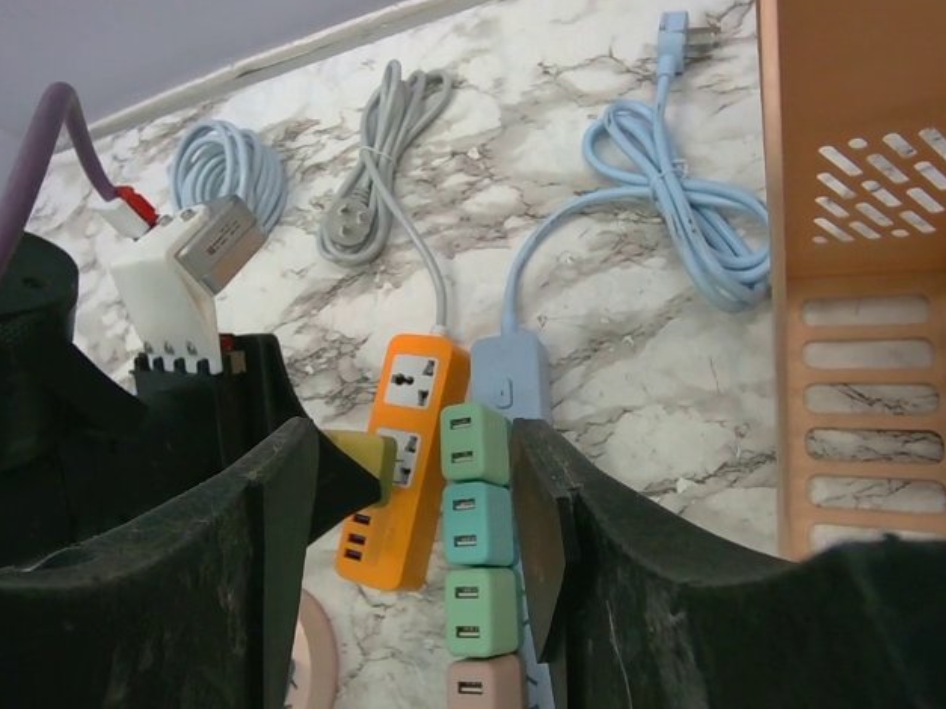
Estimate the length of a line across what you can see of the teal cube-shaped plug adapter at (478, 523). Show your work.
Physical size ≈ 4.0 cm
Edge pixels: (477, 481), (480, 564)
Size in the image = sqrt((480 - 477)^2 + (564 - 481)^2) = 83 px
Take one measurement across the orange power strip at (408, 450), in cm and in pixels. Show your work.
Physical size ≈ 15.7 cm
Edge pixels: (376, 586), (436, 335)
Size in the image = sqrt((436 - 376)^2 + (586 - 335)^2) = 258 px
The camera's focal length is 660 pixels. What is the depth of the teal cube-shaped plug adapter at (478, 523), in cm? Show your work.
Distance = focal length * physical size / size in the image = 660 * 4.0 / 83 = 31.8 cm
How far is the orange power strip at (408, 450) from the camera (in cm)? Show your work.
Distance = focal length * physical size / size in the image = 660 * 15.7 / 258 = 40.2 cm
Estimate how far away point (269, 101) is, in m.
0.62
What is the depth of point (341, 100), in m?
0.58
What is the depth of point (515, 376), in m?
0.39
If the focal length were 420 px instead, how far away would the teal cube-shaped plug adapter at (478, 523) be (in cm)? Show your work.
Distance = focal length * physical size / size in the image = 420 * 4.0 / 83 = 20.2 cm
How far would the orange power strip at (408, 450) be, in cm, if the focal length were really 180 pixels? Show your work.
Distance = focal length * physical size / size in the image = 180 * 15.7 / 258 = 11.0 cm
